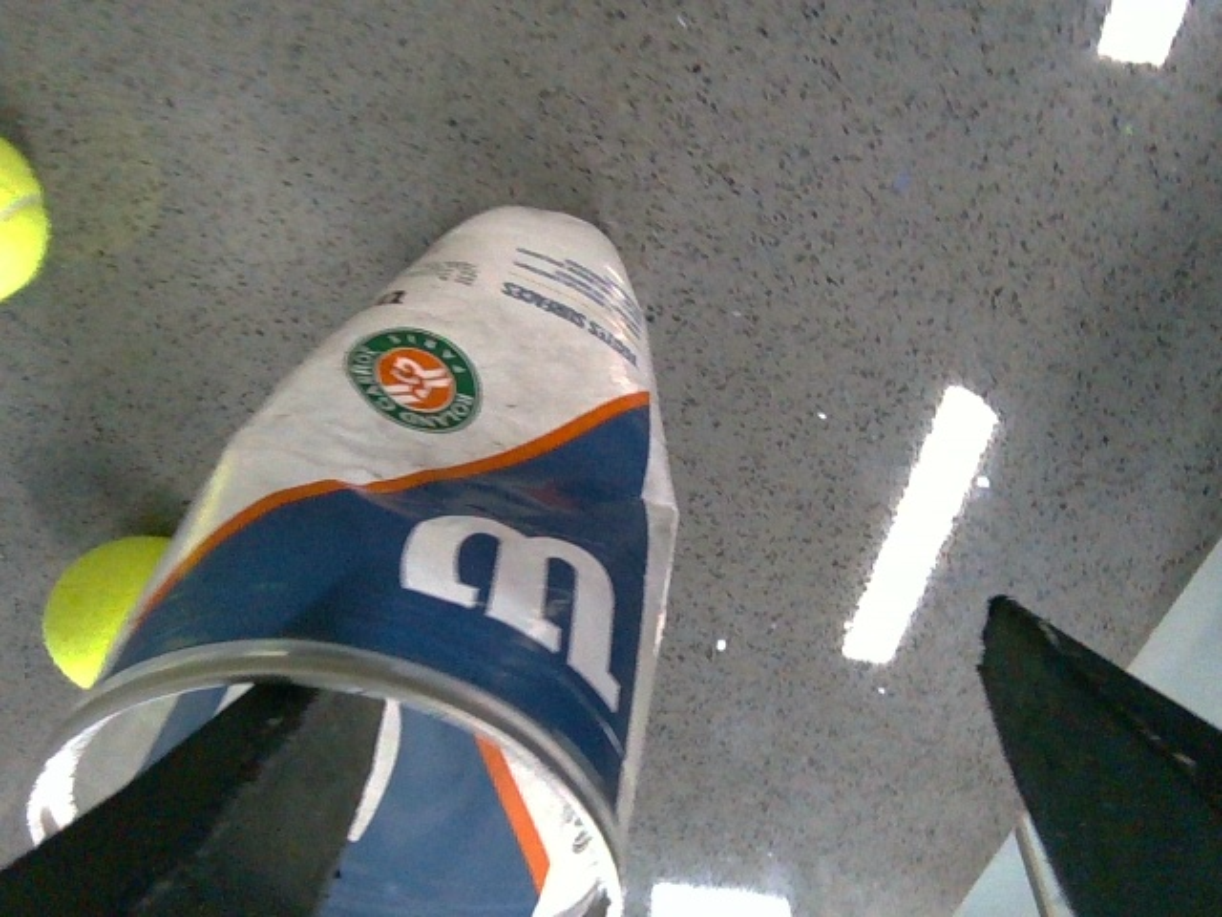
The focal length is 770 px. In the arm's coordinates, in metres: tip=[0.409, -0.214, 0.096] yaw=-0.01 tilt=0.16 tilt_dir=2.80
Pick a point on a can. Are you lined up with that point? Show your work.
Can: at (449, 633)
Where the gripper would land: (713, 291)
Gap right in the picture ≈ -0.025 m
Gap up in the picture ≈ 0.009 m (measured in the arm's xy plane; from this camera angle, the point appears below the landing spot)
Picture right, in the arm's axes = (cos(yaw), sin(yaw)) = (cos(-0.01), sin(-0.01)) = (1.000, -0.010)
Picture up, in the arm's axes = (-sin(yaw), cos(yaw)) = (0.010, 1.000)
Move = gap right × picture right + gap up × picture up = -0.025 × (1.000, -0.010) + 0.009 × (0.010, 1.000) = (-0.025, 0.009) m
Target = tip + move = (0.409, -0.214) + (-0.025, 0.009) = (0.384, -0.205) m
Length of the move = √((-0.025)² + 0.009²) = 0.027 m
Lined up (within 0.02 m)? 0.027 ≥ 0.02, so no
